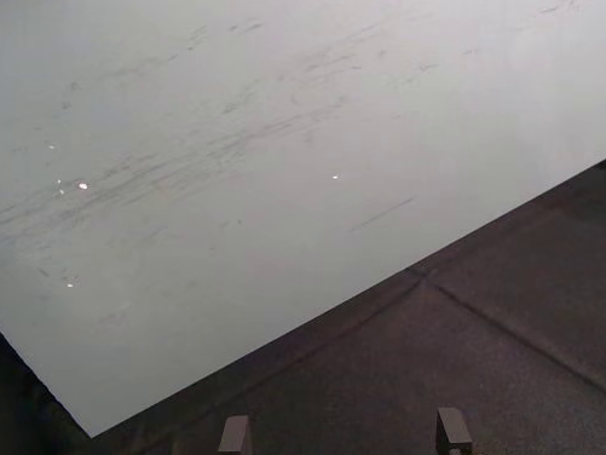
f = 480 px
(1) What is the distance between the camera and the spot at pixel (238,143)? Reply in plain English.
Solution: 26 inches.
(2) What is the distance between the camera and the spot at pixel (94,240)? Reply in plain English.
Solution: 26 inches.
(3) What is the distance between the camera and the spot at pixel (213,145)? Reply in plain English.
Solution: 26 inches.
